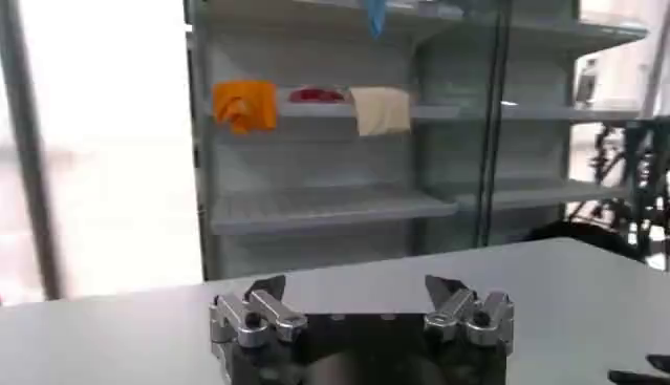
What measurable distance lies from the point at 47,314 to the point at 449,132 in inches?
52.54

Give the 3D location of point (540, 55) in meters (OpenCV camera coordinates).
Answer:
(1.020, -0.681, 1.710)

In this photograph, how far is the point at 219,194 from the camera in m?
1.413

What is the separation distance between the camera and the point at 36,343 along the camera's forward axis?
40.6 centimetres

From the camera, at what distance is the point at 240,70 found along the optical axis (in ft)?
4.541

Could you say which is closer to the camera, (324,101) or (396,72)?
(324,101)

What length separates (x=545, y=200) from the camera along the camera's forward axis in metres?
1.497

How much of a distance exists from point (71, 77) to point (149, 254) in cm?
80.4

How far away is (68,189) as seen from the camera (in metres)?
1.467

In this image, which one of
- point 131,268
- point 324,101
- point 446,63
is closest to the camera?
point 324,101

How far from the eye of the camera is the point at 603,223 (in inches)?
82.06

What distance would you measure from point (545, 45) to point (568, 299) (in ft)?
5.083

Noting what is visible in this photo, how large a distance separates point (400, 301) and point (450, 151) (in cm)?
102.4

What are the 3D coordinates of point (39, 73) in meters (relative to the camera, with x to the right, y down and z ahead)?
(-1.170, -0.468, 1.368)

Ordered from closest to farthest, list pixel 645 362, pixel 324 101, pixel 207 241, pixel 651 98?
pixel 645 362
pixel 207 241
pixel 324 101
pixel 651 98

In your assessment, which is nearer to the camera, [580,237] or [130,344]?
[130,344]

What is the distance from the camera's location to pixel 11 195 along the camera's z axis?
56.21 inches

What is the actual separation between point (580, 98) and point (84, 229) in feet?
8.422

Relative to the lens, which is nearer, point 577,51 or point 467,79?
point 467,79

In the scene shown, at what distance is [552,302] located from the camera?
1.675 ft

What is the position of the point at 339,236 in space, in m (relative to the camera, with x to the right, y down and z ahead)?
(0.019, 0.201, 1.577)

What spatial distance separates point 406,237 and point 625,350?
1.278m

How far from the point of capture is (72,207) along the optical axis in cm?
148.4
